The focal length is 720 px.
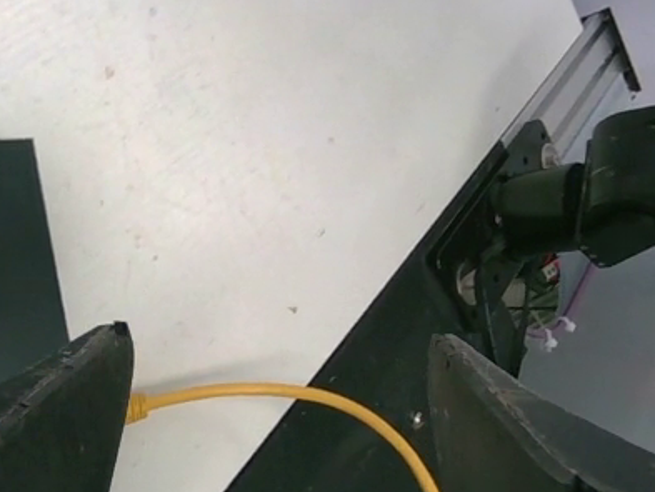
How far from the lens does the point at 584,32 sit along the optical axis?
0.70 meters

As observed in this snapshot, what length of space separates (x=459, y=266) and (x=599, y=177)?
0.349 ft

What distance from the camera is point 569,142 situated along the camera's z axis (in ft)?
2.12

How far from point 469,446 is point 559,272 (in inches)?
20.47

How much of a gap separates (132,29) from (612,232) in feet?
1.02

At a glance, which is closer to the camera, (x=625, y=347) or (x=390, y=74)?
(x=390, y=74)

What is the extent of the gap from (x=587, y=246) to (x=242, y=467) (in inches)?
10.47

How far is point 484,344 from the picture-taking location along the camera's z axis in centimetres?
51.4

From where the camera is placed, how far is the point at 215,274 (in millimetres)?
363

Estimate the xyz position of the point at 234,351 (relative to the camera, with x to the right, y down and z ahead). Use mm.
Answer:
(-48, 54, 365)

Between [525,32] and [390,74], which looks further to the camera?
[525,32]

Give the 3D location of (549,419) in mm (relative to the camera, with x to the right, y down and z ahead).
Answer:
(29, 23, 96)

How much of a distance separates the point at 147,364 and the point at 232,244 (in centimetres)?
7.8

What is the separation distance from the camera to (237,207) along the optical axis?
37.9cm

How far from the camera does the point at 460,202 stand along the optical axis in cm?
52.3

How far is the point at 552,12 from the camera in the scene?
656mm

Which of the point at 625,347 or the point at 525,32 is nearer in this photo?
the point at 525,32

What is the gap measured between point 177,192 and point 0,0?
113 millimetres

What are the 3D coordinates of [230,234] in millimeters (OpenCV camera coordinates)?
(-50, -6, 373)

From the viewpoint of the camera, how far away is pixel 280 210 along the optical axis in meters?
0.40

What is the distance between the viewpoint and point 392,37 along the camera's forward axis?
1.600ft

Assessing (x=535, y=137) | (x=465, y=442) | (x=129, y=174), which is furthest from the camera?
(x=535, y=137)

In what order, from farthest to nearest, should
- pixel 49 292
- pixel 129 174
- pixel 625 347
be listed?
pixel 625 347
pixel 129 174
pixel 49 292
